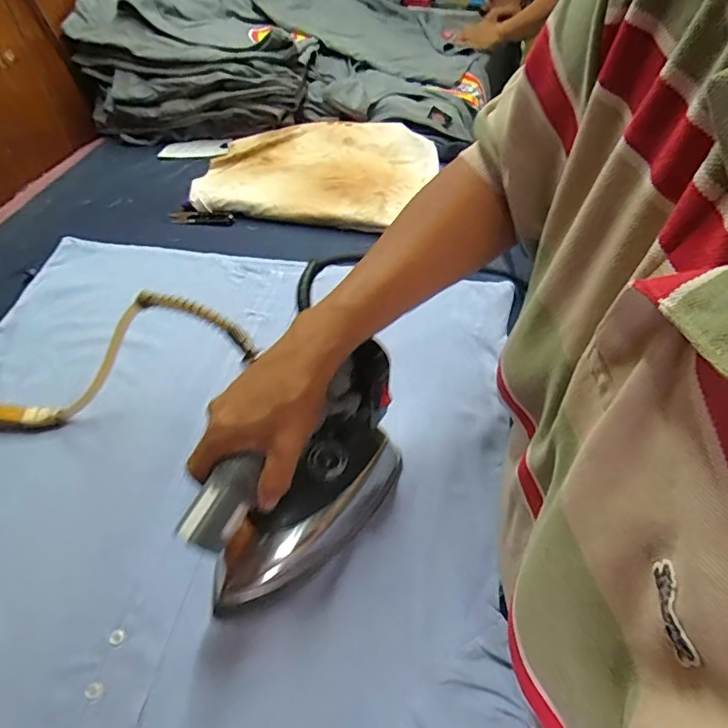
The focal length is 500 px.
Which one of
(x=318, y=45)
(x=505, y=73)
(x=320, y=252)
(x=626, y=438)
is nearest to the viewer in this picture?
(x=626, y=438)

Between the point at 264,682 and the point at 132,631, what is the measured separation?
10.6cm

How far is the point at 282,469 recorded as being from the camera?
31.9 cm

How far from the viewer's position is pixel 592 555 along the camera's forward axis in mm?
218

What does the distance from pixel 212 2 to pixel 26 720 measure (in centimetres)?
116.2

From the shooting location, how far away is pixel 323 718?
330 mm

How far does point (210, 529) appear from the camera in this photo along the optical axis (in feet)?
1.019

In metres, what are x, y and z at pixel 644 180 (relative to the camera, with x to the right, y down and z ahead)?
(0.115, -0.076, 0.207)

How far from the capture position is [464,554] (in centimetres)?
40.1

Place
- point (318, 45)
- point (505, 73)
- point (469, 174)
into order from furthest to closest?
point (505, 73)
point (318, 45)
point (469, 174)

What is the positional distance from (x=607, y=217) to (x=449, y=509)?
279 millimetres

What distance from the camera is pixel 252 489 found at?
32.3 centimetres

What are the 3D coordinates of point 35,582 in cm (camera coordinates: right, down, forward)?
(-26.0, 17.3, 39.7)

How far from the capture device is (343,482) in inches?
15.55

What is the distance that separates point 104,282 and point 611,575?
0.659m

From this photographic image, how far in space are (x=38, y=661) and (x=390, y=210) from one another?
615mm

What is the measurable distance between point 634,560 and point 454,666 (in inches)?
8.18

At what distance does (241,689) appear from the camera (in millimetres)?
341

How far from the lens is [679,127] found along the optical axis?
0.189 m

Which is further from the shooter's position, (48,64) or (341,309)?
(48,64)

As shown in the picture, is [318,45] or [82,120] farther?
[318,45]

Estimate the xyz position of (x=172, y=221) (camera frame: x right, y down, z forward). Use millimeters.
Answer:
(-286, -213, 747)

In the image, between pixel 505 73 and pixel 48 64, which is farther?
pixel 505 73
